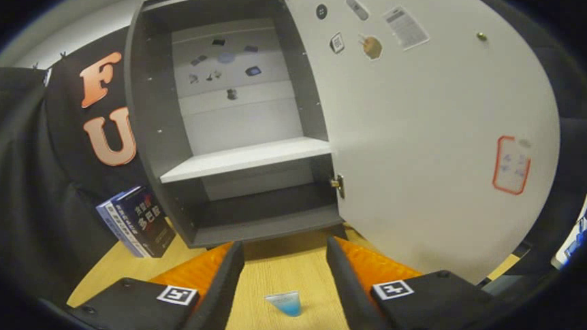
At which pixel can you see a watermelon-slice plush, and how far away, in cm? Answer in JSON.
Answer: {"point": null, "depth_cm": null}
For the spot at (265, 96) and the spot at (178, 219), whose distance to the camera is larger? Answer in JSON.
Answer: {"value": "spot at (265, 96)"}
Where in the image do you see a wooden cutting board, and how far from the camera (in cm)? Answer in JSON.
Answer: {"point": null, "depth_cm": null}
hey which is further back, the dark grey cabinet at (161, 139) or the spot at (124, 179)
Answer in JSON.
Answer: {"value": "spot at (124, 179)"}
